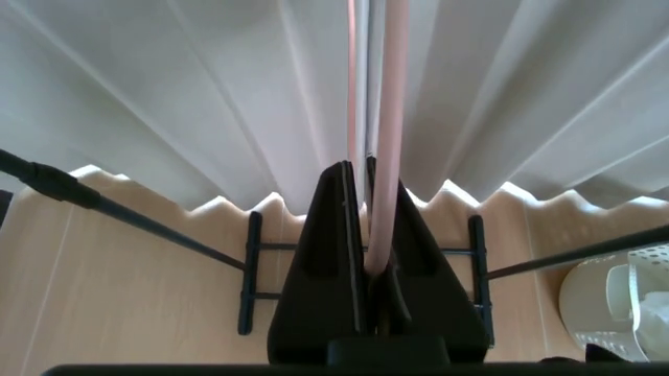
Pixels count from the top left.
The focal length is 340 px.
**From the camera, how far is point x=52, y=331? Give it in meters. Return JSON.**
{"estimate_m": 1.154}

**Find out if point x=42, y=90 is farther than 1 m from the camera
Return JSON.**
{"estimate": false}

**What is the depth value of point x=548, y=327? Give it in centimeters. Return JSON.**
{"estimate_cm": 102.6}

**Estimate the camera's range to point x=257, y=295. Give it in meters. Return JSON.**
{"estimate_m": 1.121}

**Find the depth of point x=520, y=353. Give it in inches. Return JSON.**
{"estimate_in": 39.8}

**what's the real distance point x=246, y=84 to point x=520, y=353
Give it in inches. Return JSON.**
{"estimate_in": 42.0}

